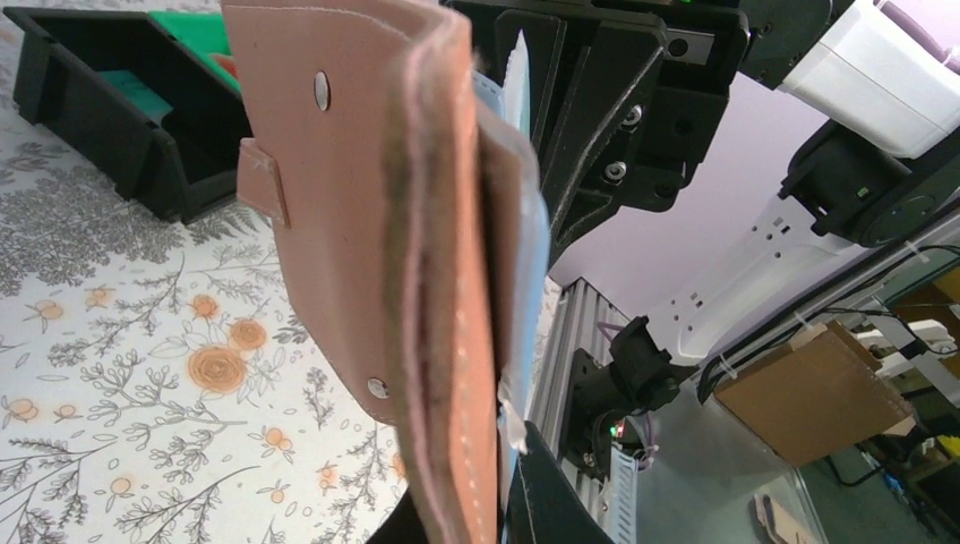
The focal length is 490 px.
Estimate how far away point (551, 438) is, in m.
0.55
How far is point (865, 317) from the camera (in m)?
0.76
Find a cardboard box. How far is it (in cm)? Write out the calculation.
Position in the image: (811, 399)
Endpoints: (763, 439), (877, 363)
Size in the image = sqrt((877 - 763)^2 + (439 - 363)^2) = 137 px
Physical size: about 23.8 cm
Depth = focal length * physical size / size in the image = 490 * 23.8 / 137 = 85.1 cm
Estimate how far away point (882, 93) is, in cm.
29.5
